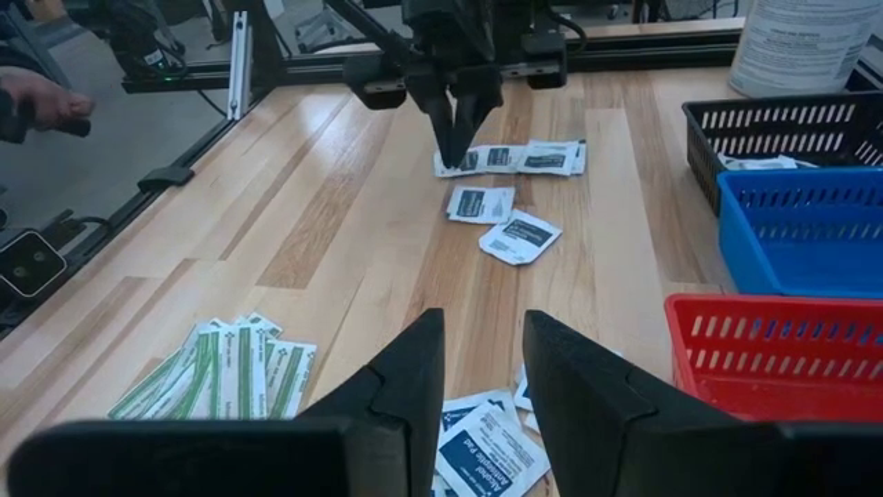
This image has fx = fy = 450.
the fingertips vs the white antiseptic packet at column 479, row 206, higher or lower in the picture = lower
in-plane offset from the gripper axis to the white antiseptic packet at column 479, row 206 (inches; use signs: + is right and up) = (0.9, -2.0)
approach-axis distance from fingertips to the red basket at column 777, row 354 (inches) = 4.1
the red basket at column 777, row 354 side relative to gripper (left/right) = right
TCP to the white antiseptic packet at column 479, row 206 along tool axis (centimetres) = 29.2
